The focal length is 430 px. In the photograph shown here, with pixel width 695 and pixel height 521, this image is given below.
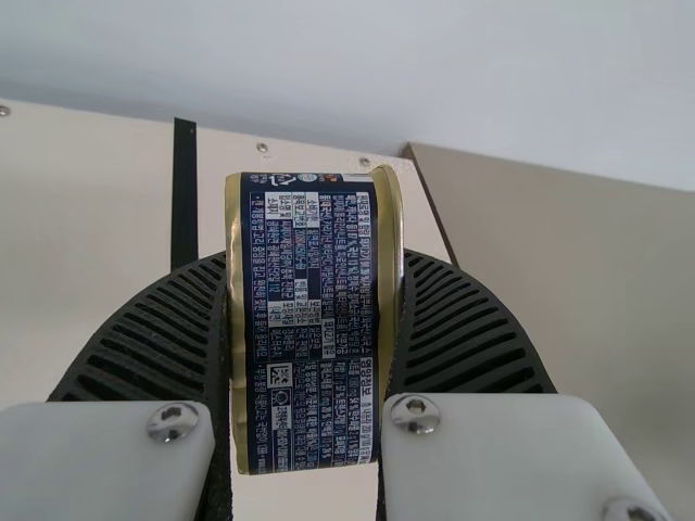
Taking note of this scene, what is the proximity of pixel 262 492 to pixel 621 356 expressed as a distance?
1.744 feet

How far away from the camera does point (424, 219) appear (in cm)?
56.7

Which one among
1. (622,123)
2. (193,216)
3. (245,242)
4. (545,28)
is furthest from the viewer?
(622,123)

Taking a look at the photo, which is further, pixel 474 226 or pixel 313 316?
pixel 474 226

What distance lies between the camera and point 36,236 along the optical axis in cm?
35.5

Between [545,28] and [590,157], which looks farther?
[590,157]

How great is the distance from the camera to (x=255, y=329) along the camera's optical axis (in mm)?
105

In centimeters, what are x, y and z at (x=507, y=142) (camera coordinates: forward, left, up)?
(71.4, -26.8, 19.7)

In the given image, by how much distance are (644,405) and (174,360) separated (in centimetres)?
67.2

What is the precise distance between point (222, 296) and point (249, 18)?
44.6 cm

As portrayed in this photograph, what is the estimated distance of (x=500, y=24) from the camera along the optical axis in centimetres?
52.5

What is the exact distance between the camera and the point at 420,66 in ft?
1.809

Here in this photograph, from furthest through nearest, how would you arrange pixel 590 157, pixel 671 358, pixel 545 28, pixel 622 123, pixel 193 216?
pixel 590 157 > pixel 622 123 > pixel 671 358 > pixel 545 28 > pixel 193 216

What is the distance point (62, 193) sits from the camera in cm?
38.4

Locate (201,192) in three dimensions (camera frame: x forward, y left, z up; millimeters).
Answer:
(445, 153, 70)

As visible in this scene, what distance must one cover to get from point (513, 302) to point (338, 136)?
0.331 meters

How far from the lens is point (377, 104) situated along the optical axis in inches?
22.97

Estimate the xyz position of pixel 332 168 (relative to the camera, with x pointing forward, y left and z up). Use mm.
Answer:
(543, 20, 116)

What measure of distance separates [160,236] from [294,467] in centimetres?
34.3

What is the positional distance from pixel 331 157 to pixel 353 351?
47.3 cm

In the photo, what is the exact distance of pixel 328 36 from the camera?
48.8 cm

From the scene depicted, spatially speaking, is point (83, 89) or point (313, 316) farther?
point (83, 89)

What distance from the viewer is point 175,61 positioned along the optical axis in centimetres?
47.0
